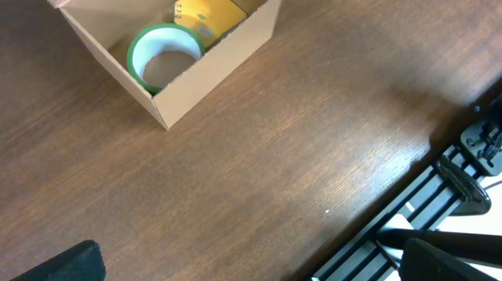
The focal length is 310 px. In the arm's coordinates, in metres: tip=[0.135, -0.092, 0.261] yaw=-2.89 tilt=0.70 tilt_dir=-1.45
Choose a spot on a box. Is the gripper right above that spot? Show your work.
Box: pixel (109, 6)
Spot straight below the gripper: (229, 229)
Offset right in the picture ≈ -0.142 m
Offset up in the picture ≈ 0.244 m
Picture right, in the arm's axes = (cos(yaw), sin(yaw)) = (cos(-2.89), sin(-2.89)) = (-0.969, -0.249)
Picture up, in the arm's axes = (-sin(yaw), cos(yaw)) = (0.249, -0.969)
Move = offset right × picture right + offset up × picture up = -0.142 × (-0.969, -0.249) + 0.244 × (0.249, -0.969) = (0.198, -0.201) m
Goal = tip + move = (0.135, -0.092) + (0.198, -0.201) = (0.333, -0.293) m
Length of the move = √(0.198² + (-0.201)²) = 0.282 m
Lined up (within 0.02 m)? 0.282 ≥ 0.02, so no
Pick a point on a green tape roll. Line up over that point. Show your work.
Green tape roll: pixel (166, 37)
Spot straight below the gripper: (229, 229)
Offset right in the picture ≈ -0.083 m
Offset up in the picture ≈ 0.227 m
Picture right, in the arm's axes = (cos(yaw), sin(yaw)) = (cos(-2.89), sin(-2.89)) = (-0.969, -0.249)
Picture up, in the arm's axes = (-sin(yaw), cos(yaw)) = (0.249, -0.969)
Move = offset right × picture right + offset up × picture up = -0.083 × (-0.969, -0.249) + 0.227 × (0.249, -0.969) = (0.137, -0.199) m
Goal = tip + move = (0.135, -0.092) + (0.137, -0.199) = (0.272, -0.291) m
Length of the move = √(0.137² + (-0.199)²) = 0.242 m
Lined up already (within 0.02 m)? 0.242 ≥ 0.02, so no
